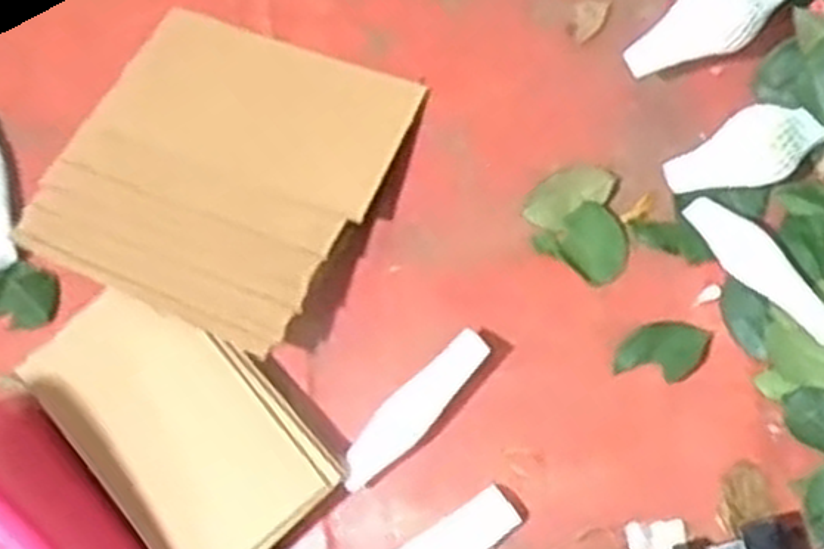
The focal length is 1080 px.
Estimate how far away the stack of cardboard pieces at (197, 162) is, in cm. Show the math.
Edges: (284, 41), (152, 307)
Actual size ≈ 13.8 cm
Size in pixels = √((284 − 152)² + (307 − 41)²) = 297 px
Distance from the camera = focal length × actual size / size in pixels = 1080 × 13.8 / 297 = 50.2 cm
